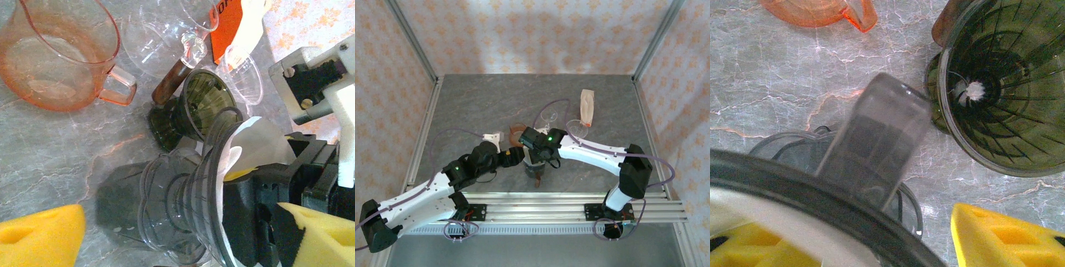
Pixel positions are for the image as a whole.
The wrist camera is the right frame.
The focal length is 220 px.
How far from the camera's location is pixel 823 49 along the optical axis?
191 mm

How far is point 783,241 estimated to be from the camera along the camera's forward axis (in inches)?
2.40

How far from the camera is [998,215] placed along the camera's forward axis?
0.255 feet

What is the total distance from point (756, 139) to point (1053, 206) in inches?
11.44

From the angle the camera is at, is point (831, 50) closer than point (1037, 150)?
No

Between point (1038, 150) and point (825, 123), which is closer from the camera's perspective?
point (1038, 150)

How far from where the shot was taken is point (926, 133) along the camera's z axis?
198 millimetres

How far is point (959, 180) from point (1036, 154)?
85 millimetres

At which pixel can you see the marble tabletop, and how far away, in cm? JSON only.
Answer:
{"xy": [793, 83], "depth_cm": 19.4}

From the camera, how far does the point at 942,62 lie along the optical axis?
11.2cm

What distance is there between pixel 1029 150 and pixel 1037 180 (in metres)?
0.097

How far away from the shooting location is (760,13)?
0.612 feet

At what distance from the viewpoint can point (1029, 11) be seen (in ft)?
0.408

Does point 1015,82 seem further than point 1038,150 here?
Yes

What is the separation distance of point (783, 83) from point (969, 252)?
19.2cm

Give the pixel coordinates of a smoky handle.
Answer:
(876,139)

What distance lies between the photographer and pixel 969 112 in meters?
0.193

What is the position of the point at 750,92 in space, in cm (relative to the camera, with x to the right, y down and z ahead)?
(-12.6, -3.5, 19.4)

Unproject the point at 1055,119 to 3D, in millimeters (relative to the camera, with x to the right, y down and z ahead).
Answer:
(109, -8, 141)
